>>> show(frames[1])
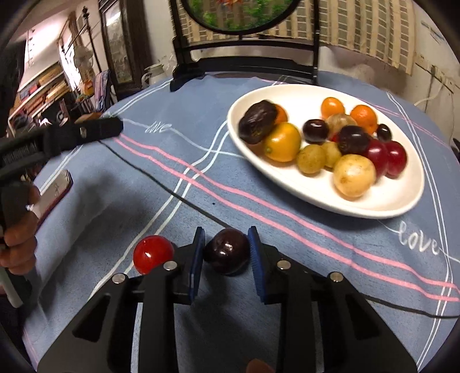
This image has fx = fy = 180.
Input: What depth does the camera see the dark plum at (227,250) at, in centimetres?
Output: 10.4 centimetres.
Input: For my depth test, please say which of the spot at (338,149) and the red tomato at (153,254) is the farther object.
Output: The spot at (338,149).
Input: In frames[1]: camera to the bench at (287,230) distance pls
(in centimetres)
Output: 12.7 centimetres.
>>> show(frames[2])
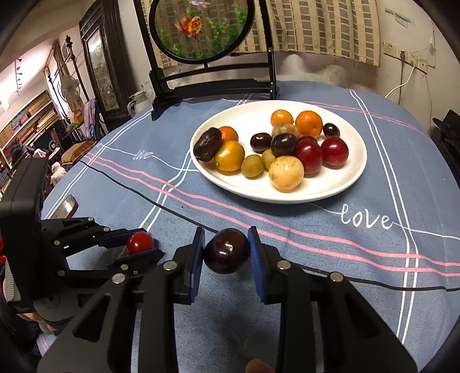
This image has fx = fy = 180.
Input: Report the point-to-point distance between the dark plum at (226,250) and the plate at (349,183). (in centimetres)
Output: 13.7 centimetres.
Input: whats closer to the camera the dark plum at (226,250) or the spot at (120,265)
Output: The dark plum at (226,250).
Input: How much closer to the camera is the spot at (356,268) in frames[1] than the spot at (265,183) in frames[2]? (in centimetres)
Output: 10.7 centimetres.
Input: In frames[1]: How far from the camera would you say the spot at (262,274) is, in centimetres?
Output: 7.4 centimetres.
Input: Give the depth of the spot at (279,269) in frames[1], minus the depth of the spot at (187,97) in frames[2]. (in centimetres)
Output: -38.6 centimetres.
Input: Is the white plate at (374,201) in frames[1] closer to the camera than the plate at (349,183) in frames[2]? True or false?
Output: True.
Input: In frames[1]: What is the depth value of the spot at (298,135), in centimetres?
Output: 14.3 centimetres.
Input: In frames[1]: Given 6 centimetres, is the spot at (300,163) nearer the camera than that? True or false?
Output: False.
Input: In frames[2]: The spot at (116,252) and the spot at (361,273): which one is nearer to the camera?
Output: The spot at (361,273).
